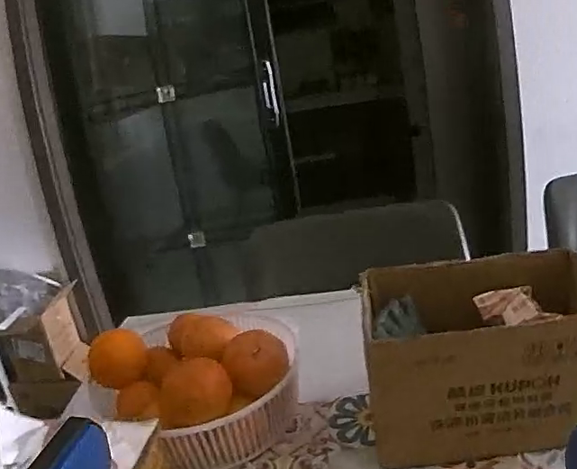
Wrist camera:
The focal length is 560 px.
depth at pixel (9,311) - 169 cm
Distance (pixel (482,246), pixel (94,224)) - 140 cm
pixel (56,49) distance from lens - 170 cm
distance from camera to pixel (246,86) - 172 cm
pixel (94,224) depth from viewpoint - 190 cm
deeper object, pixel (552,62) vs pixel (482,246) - pixel (482,246)
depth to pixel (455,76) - 177 cm
